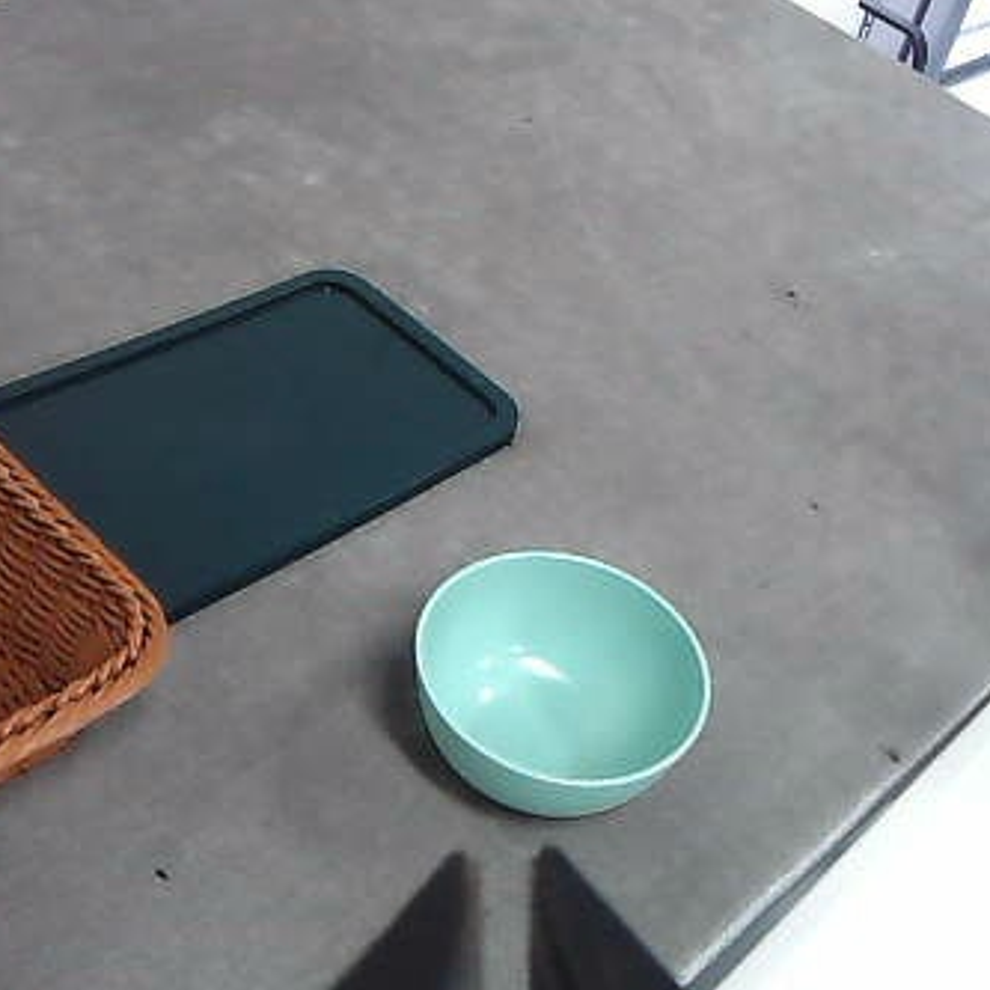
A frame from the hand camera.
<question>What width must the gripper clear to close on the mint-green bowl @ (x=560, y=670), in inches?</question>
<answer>4.7 inches</answer>
